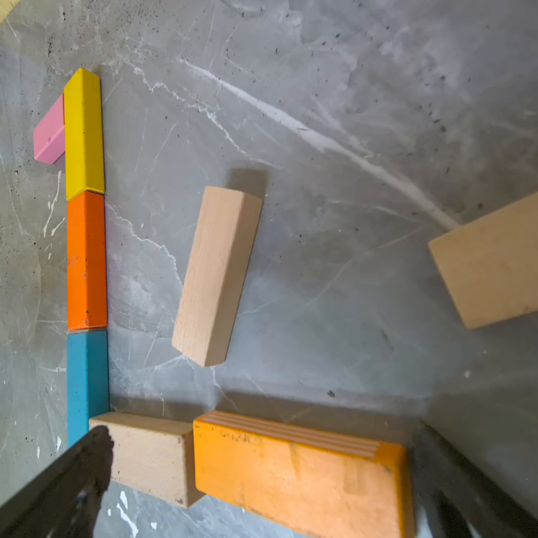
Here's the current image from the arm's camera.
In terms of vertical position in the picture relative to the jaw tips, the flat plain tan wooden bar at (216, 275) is further up.
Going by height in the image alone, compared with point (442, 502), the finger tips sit higher.
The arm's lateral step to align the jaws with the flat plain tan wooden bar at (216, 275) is 0.02 meters to the left.
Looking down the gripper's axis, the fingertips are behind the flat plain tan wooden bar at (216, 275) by 0.06 meters.
